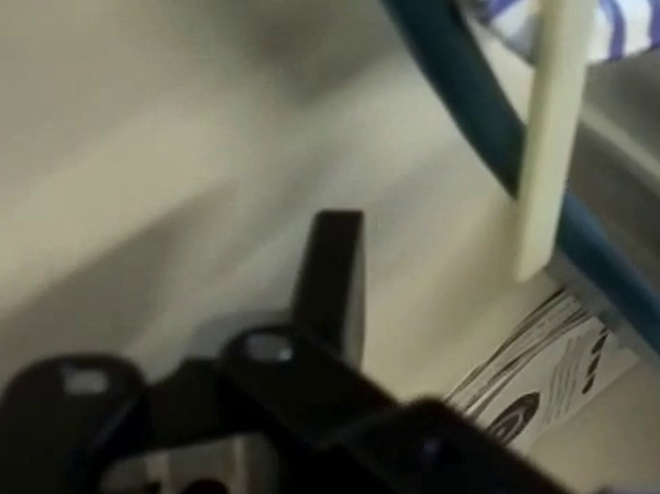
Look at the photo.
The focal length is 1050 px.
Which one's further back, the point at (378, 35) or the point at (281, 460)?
The point at (378, 35).

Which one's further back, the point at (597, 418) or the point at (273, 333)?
The point at (597, 418).

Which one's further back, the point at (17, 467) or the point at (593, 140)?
The point at (593, 140).

